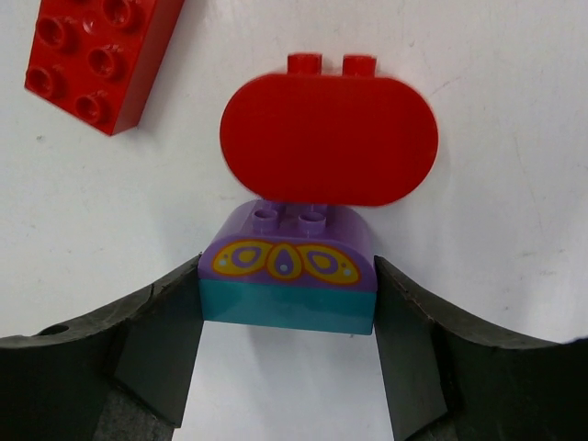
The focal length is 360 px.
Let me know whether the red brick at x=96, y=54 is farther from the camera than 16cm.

no

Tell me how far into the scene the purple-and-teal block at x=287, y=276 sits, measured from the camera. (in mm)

123mm from the camera.

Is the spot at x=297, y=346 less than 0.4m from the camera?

yes

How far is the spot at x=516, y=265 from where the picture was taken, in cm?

Estimated at 15.1cm.

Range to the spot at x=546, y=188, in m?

Somewhere near 0.135m.

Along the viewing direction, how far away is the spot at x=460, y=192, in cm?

Around 13.9cm.

